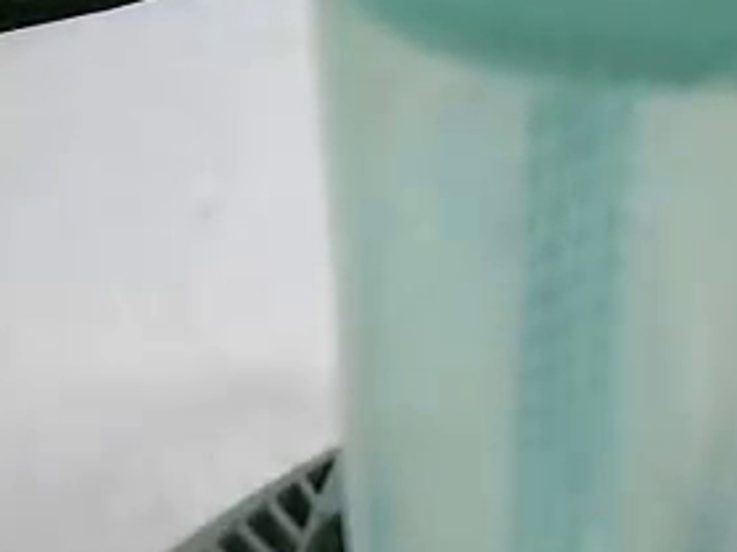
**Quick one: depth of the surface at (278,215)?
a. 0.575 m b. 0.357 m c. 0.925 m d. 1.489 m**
b

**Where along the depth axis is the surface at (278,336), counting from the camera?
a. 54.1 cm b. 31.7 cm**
b

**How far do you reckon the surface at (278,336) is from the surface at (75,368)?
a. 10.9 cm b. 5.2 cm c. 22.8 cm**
b

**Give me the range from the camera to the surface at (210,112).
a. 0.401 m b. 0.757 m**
a

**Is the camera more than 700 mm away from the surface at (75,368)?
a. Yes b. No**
b

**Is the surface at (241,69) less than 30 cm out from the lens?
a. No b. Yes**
a

